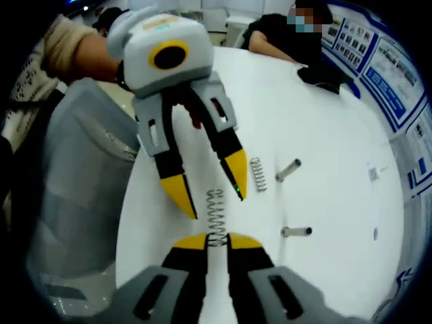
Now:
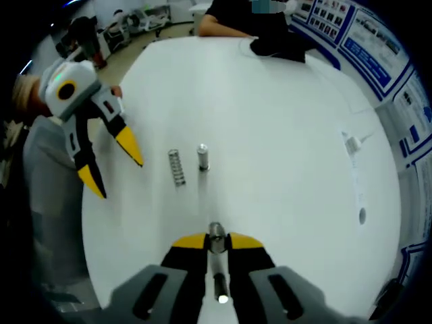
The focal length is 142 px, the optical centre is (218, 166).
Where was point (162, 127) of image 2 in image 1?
[236, 133]
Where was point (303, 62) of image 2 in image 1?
[337, 93]
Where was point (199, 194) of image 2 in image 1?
[273, 201]
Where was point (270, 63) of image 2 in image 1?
[314, 91]
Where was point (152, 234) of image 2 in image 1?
hidden
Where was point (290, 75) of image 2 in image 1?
[330, 106]
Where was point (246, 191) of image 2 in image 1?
[306, 202]
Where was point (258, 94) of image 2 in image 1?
[310, 121]
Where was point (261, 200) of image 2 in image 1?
[315, 210]
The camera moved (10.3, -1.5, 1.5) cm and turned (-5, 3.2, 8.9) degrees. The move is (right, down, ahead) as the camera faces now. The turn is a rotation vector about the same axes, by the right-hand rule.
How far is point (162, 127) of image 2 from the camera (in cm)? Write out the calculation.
In image 1: (236, 133)
Lens distortion: too large to triangulate
Depth ≈ 22.3 cm
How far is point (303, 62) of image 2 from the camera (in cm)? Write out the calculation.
In image 1: (337, 93)
Lens distortion: too large to triangulate
Depth ≈ 36.2 cm
